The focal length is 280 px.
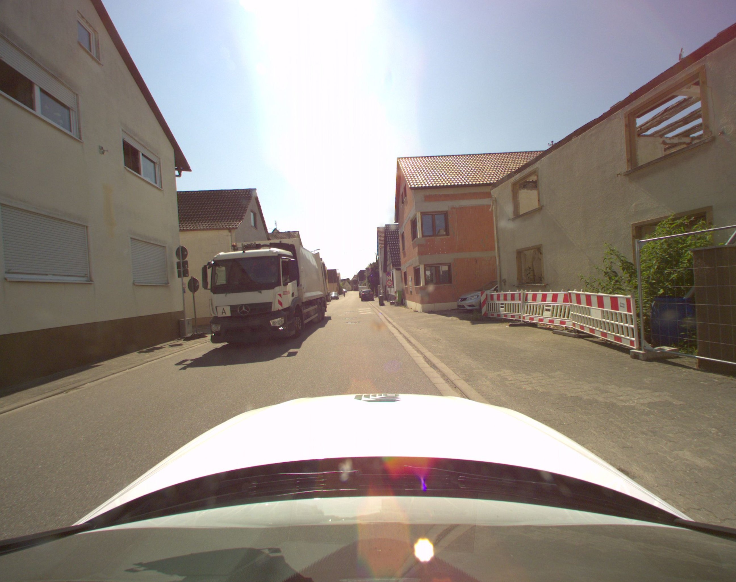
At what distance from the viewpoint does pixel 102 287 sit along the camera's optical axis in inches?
305

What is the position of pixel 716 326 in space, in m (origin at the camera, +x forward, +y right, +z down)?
(3.78, 4.72, 0.50)

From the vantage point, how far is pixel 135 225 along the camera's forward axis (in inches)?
361

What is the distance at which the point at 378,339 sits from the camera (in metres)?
8.60

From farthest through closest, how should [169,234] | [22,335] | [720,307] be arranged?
[169,234] → [22,335] → [720,307]

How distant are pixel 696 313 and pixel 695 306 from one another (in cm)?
9

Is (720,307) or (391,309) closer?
(720,307)

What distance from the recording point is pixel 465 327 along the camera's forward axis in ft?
31.7

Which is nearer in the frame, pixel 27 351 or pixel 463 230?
pixel 27 351

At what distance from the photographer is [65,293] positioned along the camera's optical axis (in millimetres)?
6630

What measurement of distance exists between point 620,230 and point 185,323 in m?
14.7

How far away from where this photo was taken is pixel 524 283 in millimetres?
10648

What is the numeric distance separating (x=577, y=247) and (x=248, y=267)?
35.6ft

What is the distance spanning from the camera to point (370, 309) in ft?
69.0

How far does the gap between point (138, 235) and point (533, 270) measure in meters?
14.9

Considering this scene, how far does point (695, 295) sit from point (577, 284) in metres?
4.17

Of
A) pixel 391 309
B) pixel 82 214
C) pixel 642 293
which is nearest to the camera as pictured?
pixel 642 293

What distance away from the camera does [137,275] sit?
30.4 feet

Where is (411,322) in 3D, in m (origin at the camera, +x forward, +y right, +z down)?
(12.06, 1.67, 1.41)

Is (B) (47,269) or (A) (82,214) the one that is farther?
(A) (82,214)

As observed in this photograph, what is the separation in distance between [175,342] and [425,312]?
1152cm

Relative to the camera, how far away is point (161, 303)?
34.2ft

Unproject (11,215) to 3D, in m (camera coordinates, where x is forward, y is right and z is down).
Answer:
(5.68, -7.47, -1.50)
